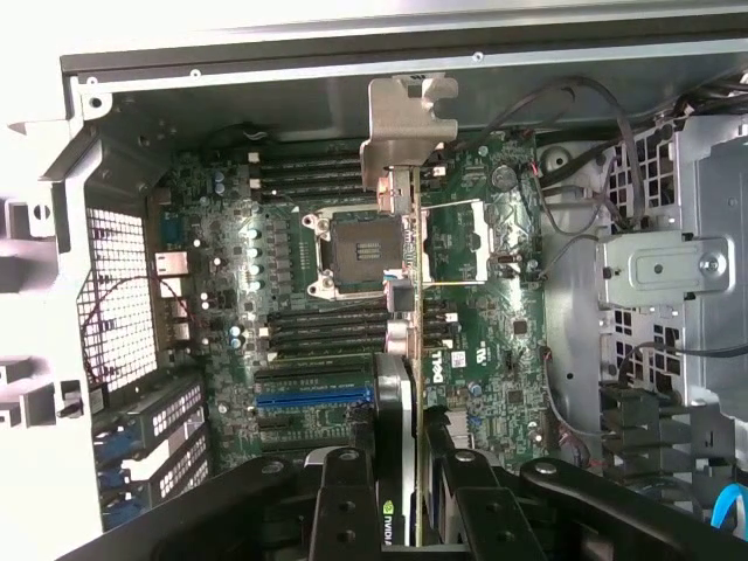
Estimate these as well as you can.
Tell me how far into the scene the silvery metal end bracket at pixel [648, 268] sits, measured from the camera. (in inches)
Depth: 11.9 in.
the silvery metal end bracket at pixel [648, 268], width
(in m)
That'd be about 0.047 m.
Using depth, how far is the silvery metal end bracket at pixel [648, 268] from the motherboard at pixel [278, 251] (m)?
It comes to 0.267 m.
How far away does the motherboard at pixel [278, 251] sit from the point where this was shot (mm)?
It's about 370 mm away.
